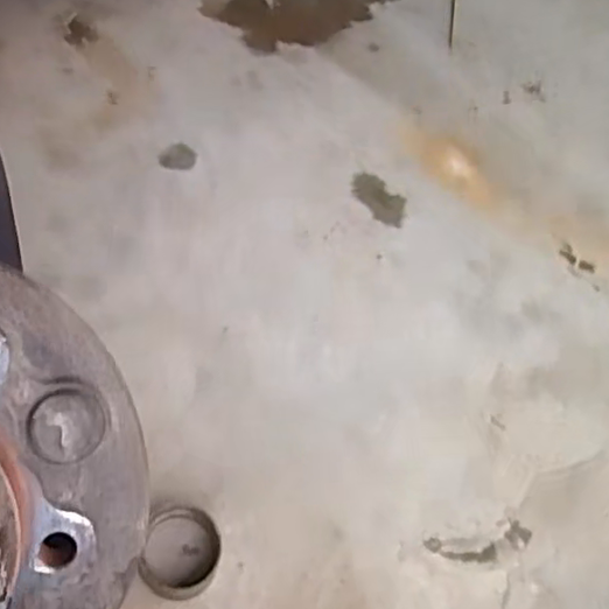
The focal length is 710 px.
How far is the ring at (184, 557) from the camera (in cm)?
66.9
